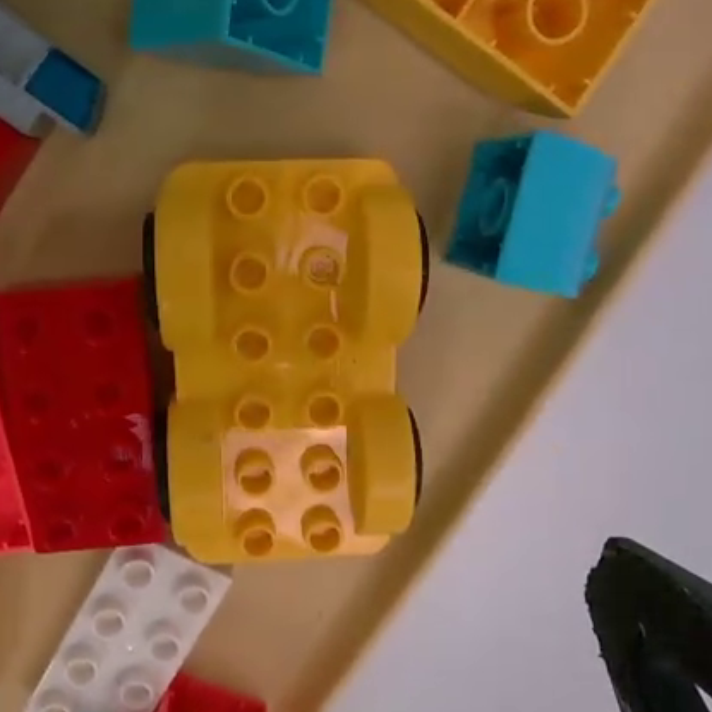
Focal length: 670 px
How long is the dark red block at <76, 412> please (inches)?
Around 2.5 in, longest side.
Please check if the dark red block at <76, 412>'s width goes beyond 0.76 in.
Yes.
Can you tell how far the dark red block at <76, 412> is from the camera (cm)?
Roughly 15.4 cm from the viewpoint.
